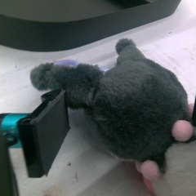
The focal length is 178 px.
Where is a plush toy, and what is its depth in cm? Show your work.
Pixel: (133, 114)
Opposite edges: (94, 123), (148, 58)
Apparent size = √((148 - 94)² + (123 - 58)²) = 85 px
Physical size ≈ 4.9 cm
Distance = focal length · physical size / apparent size = 178 · 4.9 / 85 = 10.3 cm
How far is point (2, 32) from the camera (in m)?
0.132
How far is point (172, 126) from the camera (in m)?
0.099
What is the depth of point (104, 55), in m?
0.173
